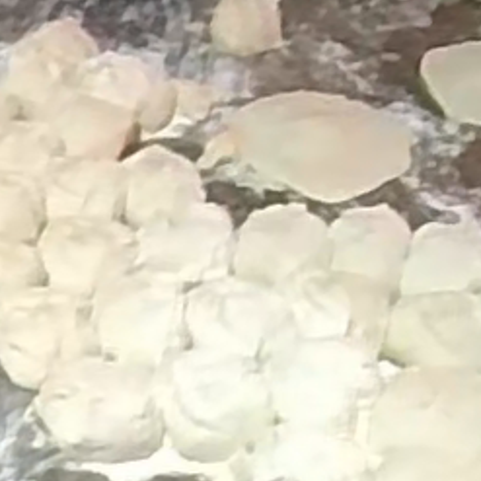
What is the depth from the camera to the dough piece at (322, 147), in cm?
72.3
